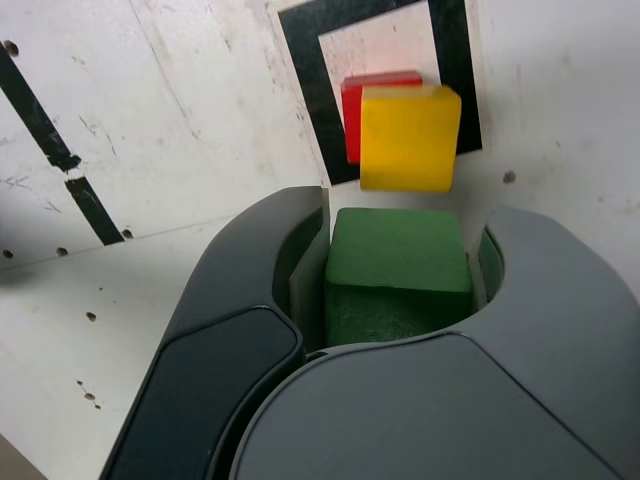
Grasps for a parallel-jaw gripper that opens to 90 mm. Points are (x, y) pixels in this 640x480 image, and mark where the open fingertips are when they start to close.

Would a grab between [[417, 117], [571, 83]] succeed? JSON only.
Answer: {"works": false, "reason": "finger_hits_object"}

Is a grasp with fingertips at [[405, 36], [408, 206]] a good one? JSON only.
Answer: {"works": true}

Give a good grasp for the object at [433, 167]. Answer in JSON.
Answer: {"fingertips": [[339, 129], [469, 127]]}

